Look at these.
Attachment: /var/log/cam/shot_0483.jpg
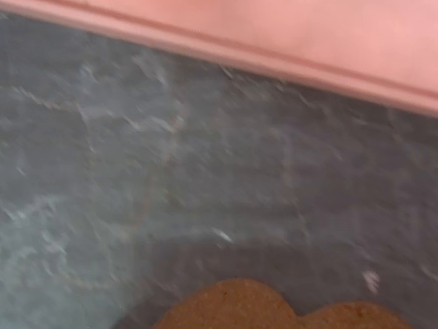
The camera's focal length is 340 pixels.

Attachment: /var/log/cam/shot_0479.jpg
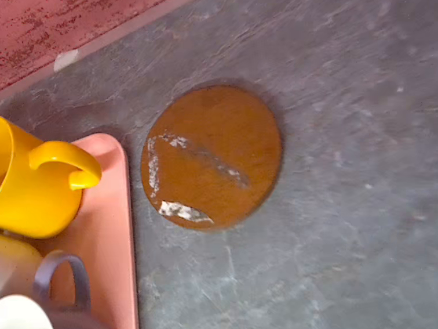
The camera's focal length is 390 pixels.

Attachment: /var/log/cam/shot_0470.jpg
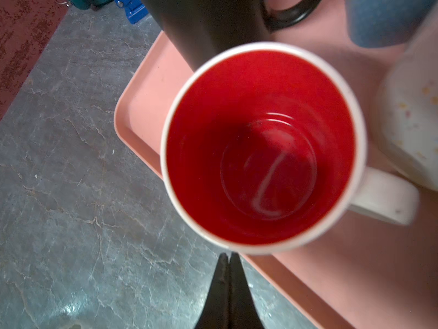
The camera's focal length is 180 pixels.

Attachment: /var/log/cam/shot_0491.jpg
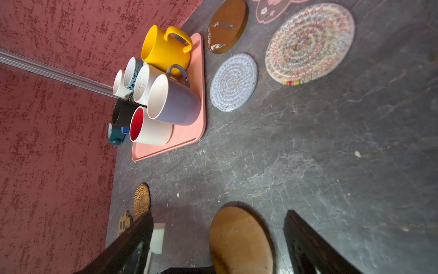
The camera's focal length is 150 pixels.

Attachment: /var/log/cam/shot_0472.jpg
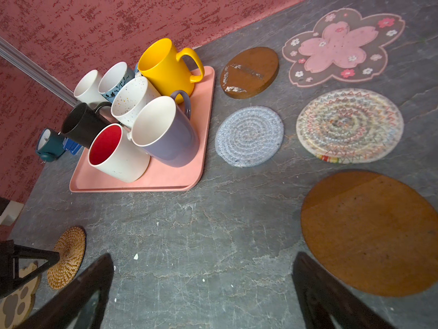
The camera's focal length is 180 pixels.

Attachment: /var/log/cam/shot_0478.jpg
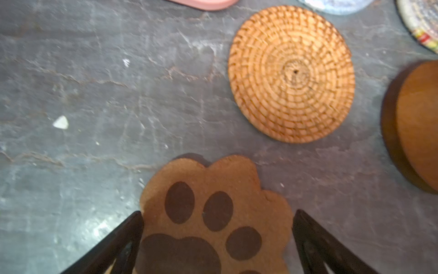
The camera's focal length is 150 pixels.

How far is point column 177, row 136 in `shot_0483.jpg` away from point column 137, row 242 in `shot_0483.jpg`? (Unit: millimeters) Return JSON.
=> {"answer_mm": 34}
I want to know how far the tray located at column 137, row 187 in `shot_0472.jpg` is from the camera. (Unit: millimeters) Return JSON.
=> {"answer_mm": 353}
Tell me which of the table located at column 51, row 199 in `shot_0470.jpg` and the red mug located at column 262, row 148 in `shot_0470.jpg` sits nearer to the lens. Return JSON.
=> {"answer": "red mug"}
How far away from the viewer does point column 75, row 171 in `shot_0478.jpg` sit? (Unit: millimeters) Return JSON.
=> {"answer_mm": 104}
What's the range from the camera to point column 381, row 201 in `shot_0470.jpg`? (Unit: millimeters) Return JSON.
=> {"answer_mm": 78}
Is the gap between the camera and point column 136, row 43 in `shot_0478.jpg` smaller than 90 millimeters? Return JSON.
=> {"answer": false}
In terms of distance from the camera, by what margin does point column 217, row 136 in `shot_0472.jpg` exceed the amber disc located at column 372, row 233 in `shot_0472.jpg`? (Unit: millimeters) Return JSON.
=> {"answer_mm": 124}
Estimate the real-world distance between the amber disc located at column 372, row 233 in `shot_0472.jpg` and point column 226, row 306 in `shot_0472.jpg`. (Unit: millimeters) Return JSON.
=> {"answer_mm": 170}
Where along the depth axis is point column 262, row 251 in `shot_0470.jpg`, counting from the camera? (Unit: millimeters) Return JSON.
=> {"answer_mm": 69}
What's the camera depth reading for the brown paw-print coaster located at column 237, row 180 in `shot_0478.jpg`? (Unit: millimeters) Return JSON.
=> {"answer_mm": 109}
